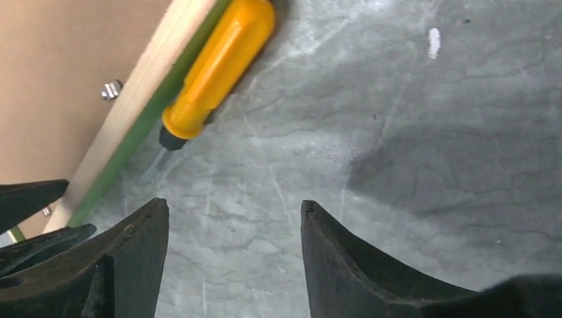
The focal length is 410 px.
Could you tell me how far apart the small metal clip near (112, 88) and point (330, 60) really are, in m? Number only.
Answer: 0.121
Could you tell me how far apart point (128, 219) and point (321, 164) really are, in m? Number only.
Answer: 0.077
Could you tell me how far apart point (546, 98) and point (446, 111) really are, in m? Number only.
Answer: 0.025
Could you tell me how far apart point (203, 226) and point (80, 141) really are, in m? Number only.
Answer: 0.101
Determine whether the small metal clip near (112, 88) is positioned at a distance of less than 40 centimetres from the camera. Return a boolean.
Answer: True
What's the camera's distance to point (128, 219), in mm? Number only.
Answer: 117
